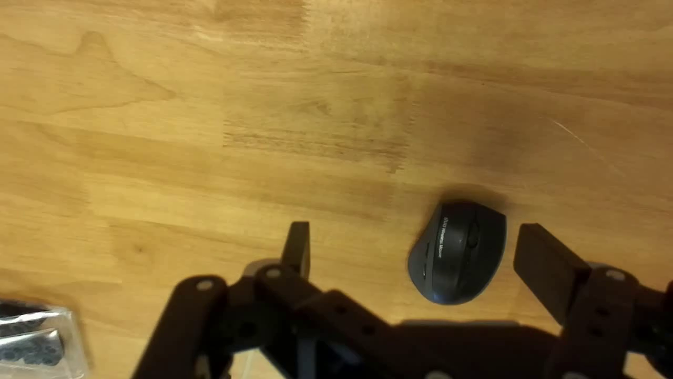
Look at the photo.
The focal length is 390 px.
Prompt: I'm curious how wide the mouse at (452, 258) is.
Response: 6.6 centimeters

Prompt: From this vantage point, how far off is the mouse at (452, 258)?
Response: 29.8 centimeters

